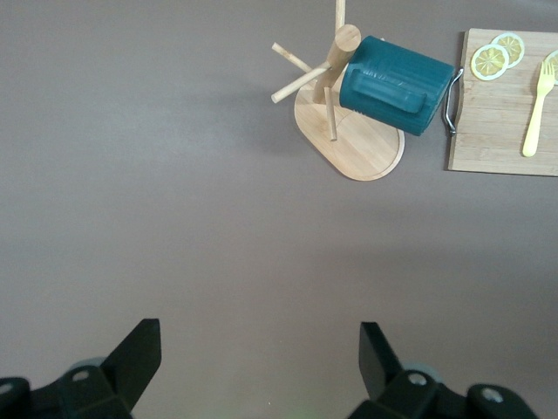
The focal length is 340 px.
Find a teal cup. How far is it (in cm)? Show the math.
Position in the image: (394, 85)
Opposite edges: (347, 66), (440, 103)
Apparent size = sqrt((440 - 347)^2 + (103 - 66)^2) = 100 px
True size: about 10.0 cm
Distance from the camera = focal length * true size / apparent size = 340 * 10.0 / 100 = 34.0 cm
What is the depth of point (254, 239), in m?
0.64
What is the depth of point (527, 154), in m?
0.59
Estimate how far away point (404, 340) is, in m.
0.66
